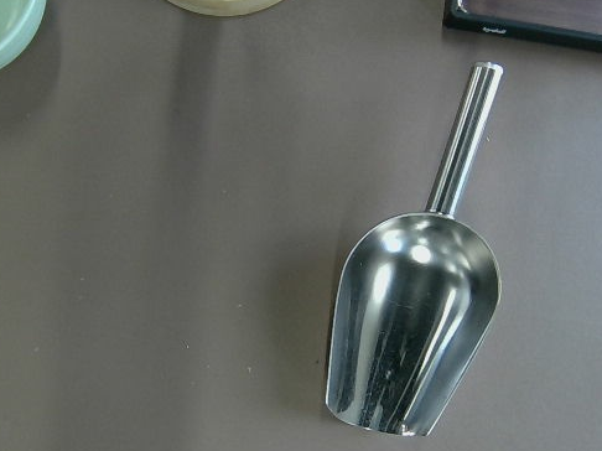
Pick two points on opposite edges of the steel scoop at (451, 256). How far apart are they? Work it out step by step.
Actual span: about 7.8 cm
Endpoints: (379, 225), (498, 276)
Apparent span = sqrt((498 - 379)^2 + (276 - 225)^2) = 129 px
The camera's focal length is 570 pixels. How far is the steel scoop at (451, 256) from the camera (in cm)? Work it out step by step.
Distance = focal length * actual span / apparent span = 570 * 7.8 / 129 = 34.5 cm
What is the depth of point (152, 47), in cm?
38.9
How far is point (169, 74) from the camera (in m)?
0.388
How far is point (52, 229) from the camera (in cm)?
38.1
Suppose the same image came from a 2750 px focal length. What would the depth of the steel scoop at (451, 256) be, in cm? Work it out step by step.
Distance = focal length * actual span / apparent span = 2750 * 7.8 / 129 = 166.3 cm
